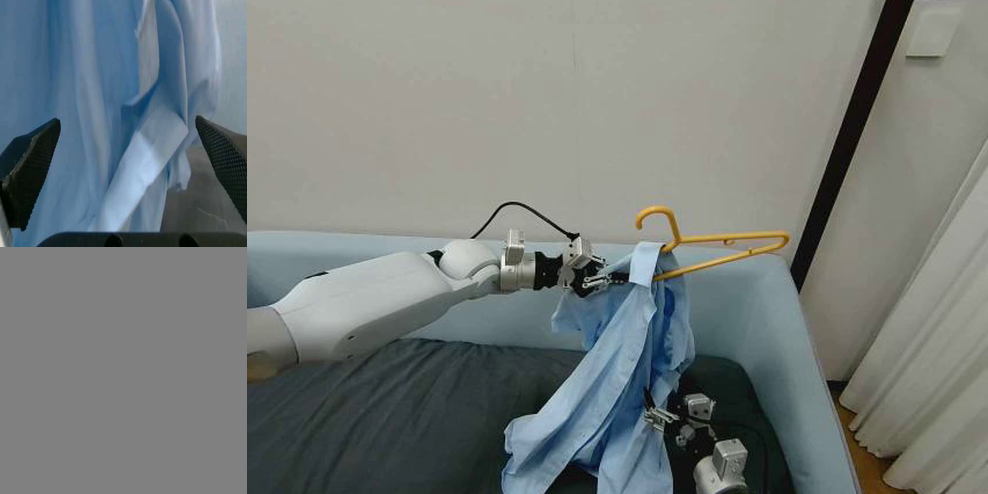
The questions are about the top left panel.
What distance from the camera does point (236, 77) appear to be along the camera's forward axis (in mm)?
467

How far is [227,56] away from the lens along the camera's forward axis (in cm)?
45.7

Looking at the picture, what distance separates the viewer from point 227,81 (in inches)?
18.78

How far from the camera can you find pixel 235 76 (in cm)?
46.7

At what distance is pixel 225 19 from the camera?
0.431 meters

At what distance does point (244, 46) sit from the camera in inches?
17.23

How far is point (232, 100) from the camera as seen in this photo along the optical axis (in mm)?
491

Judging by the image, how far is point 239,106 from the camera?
1.608 ft

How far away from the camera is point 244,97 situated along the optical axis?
0.478 metres
